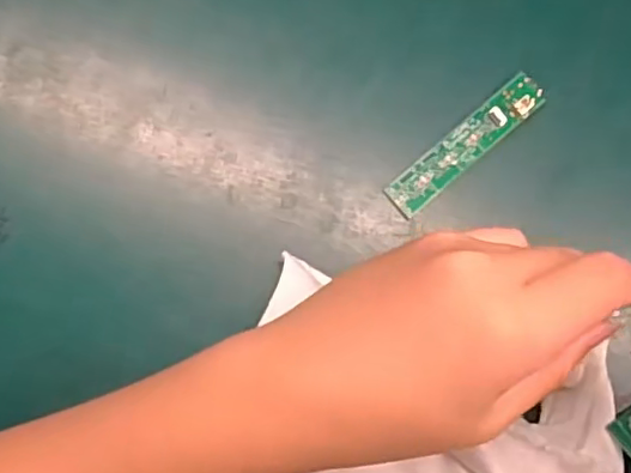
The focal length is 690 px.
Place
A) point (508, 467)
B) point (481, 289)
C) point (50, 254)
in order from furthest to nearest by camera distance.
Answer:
point (50, 254) > point (508, 467) > point (481, 289)

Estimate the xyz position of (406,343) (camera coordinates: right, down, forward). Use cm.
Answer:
(2.5, 2.9, 18.6)

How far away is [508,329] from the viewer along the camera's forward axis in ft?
0.589

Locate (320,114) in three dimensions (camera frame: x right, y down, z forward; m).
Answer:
(0.002, -0.053, 0.303)

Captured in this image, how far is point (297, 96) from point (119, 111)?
0.075 m

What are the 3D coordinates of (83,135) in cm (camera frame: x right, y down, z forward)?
(-9.6, -4.2, 29.4)

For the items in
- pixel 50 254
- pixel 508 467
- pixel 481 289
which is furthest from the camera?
pixel 50 254

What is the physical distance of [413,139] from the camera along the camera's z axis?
30.2 centimetres

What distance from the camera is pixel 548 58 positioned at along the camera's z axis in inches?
12.12

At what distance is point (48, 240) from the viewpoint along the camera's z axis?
290 mm

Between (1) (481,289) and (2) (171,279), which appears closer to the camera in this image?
(1) (481,289)

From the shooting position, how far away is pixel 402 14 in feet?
1.013

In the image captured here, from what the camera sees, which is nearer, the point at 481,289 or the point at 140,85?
the point at 481,289

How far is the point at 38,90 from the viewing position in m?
0.296

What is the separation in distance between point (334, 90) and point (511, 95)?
79 mm

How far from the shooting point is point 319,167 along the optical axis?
0.300 meters

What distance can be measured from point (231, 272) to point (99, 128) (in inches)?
3.19

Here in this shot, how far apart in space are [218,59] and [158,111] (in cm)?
3.5

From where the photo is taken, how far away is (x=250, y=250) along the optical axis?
29.5 centimetres

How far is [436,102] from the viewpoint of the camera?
30.4 cm

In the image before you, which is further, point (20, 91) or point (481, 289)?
point (20, 91)

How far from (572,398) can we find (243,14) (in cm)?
21.6

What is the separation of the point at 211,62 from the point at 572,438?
219 mm
